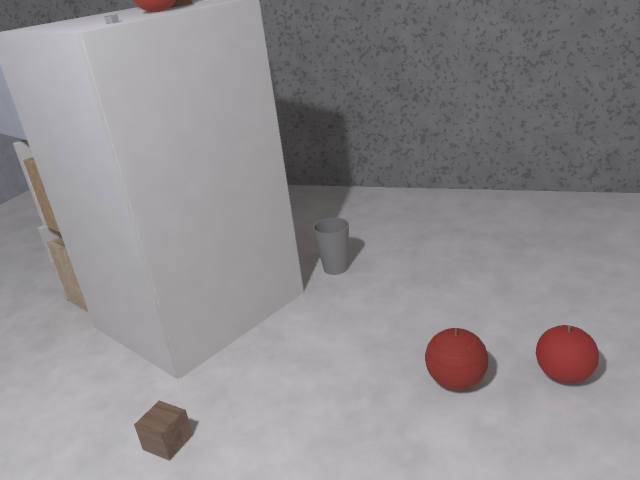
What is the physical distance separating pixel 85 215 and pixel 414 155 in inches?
31.54

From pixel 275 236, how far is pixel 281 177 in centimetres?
9.9

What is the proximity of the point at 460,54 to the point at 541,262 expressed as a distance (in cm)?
49.1

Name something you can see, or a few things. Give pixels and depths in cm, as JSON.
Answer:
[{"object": "block", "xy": [163, 430], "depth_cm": 71.5}]

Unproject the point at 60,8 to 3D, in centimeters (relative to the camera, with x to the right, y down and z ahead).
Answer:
(-68.4, -61.0, 152.2)

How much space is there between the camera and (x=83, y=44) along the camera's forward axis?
656mm

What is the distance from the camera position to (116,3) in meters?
1.460

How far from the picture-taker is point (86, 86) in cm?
68.3

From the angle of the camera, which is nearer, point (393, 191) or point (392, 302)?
point (392, 302)

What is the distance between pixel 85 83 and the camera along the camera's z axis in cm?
68.1

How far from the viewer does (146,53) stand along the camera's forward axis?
71.4 centimetres

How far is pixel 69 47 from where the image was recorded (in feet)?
2.201

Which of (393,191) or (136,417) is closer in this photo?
(136,417)

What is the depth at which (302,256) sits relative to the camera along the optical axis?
117.4 cm

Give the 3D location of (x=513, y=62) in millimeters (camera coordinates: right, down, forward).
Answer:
(407, -373, 1215)

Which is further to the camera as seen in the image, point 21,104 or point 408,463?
point 21,104

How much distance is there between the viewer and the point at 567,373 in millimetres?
738

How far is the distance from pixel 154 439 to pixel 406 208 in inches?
31.14
